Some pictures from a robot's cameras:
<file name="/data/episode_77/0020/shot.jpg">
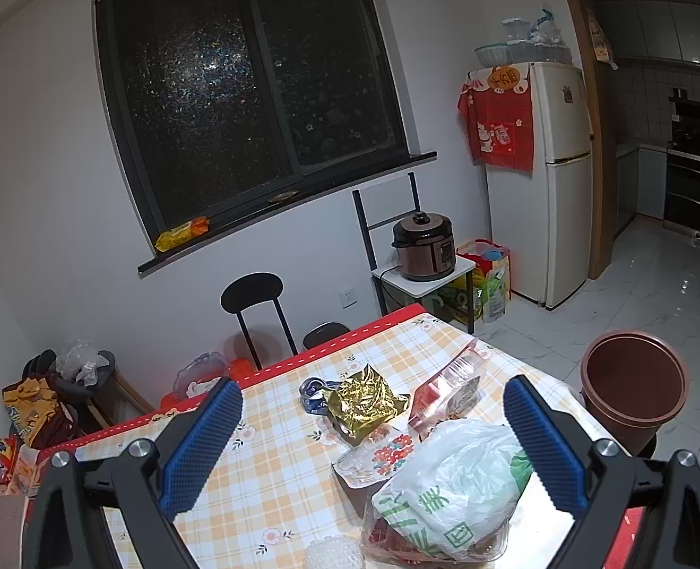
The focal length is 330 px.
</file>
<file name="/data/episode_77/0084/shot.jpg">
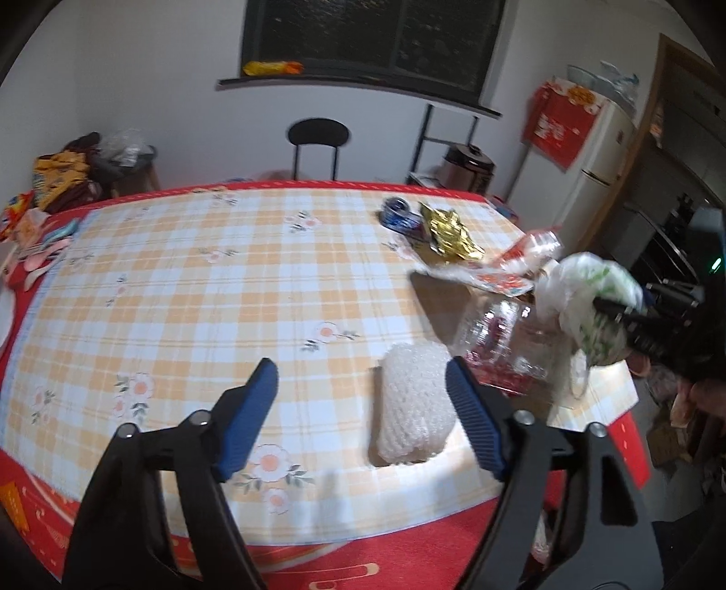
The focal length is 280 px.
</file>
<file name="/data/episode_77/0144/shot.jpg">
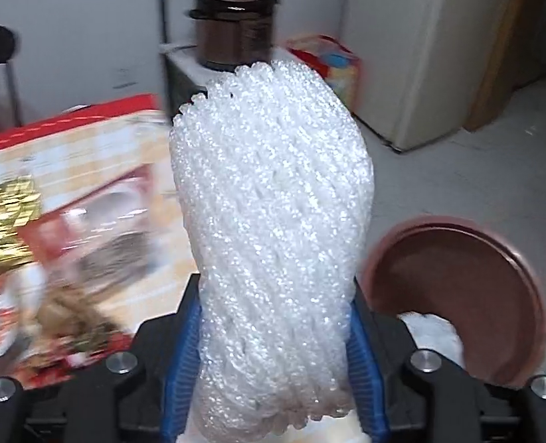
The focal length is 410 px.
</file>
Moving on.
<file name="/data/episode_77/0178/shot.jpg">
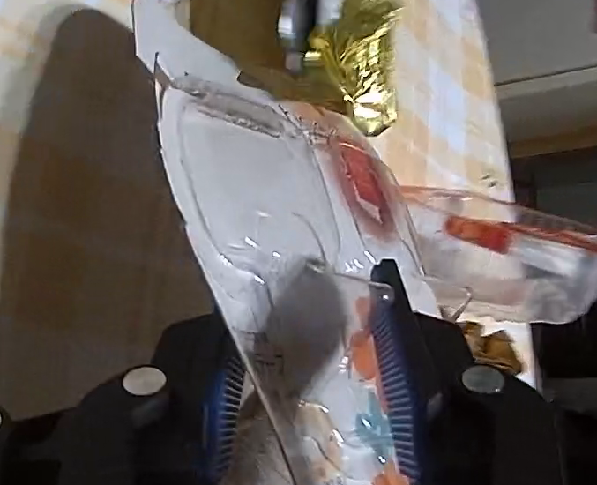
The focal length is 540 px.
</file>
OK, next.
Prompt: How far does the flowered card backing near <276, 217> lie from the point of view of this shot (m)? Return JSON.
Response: {"value_m": 0.13}

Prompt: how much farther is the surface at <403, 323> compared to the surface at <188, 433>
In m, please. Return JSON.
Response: {"value_m": 0.03}

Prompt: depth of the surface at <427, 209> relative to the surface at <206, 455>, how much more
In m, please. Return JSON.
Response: {"value_m": 0.16}

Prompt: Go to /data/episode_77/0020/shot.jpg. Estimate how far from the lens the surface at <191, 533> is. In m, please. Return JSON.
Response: {"value_m": 0.38}

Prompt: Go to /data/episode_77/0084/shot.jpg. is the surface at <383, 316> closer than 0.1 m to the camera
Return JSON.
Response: {"value": false}

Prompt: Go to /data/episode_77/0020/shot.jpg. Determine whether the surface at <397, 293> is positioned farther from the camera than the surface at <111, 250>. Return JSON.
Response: {"value": true}

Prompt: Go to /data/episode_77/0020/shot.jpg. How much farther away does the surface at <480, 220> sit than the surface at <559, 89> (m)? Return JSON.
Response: {"value_m": 0.86}

